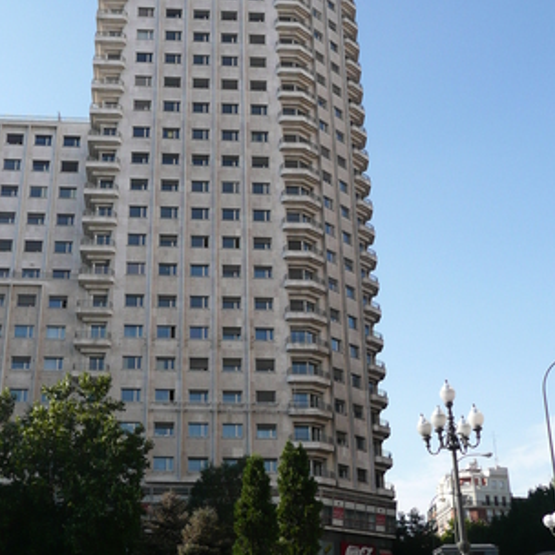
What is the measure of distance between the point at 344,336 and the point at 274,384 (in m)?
7.50

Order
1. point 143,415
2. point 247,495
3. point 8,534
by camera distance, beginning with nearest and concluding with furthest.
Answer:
point 8,534, point 247,495, point 143,415

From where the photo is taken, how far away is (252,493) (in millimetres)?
42244

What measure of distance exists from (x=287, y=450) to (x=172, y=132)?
3150 cm

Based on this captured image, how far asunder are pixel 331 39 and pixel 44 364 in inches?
1472

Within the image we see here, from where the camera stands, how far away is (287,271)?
207 ft

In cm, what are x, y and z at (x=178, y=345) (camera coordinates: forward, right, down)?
(6091, -715, 491)

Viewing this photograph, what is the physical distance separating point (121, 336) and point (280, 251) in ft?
43.6

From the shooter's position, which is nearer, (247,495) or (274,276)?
(247,495)

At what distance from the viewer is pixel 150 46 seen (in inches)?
2758

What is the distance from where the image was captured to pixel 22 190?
2941 inches

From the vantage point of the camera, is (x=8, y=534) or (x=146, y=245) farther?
(x=146, y=245)

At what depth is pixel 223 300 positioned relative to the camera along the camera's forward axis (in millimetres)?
62423

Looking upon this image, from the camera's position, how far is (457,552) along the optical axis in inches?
1136

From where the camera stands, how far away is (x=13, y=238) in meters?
73.0

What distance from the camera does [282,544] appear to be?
139 ft

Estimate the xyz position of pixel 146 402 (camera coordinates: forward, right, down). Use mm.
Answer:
(59337, -9141, 8759)

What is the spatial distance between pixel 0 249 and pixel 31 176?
24.8 feet

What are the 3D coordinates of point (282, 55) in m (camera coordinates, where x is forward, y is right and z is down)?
(70.03, 0.37, -18.29)

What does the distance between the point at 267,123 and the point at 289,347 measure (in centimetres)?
1865

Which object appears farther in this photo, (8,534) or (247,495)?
(247,495)

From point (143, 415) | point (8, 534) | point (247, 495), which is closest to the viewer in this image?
point (8, 534)

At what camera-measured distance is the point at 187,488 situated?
186 feet
